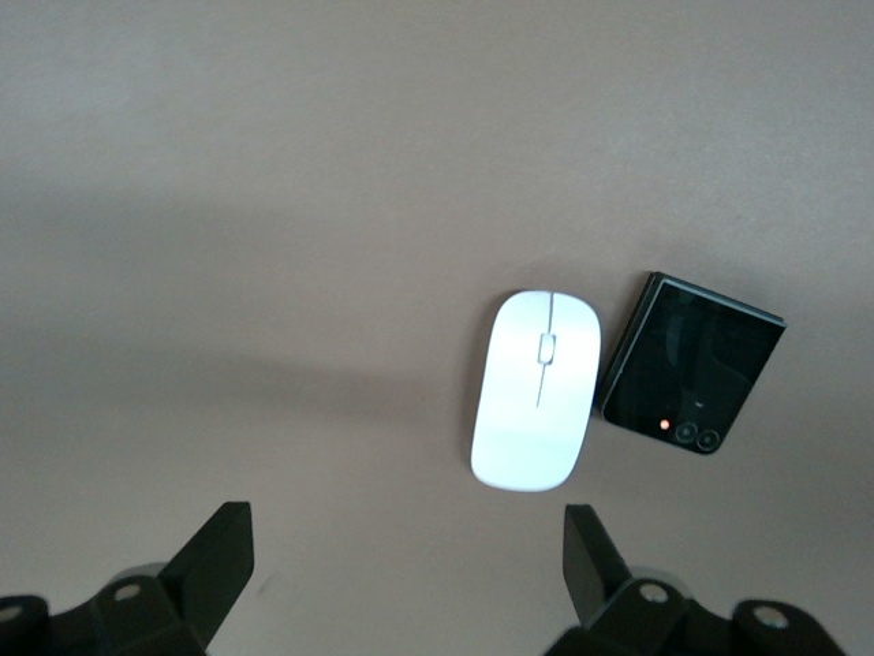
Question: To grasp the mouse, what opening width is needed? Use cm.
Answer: 5.6 cm

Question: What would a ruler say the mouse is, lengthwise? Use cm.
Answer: 10.9 cm

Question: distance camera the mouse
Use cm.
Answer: 26.7 cm

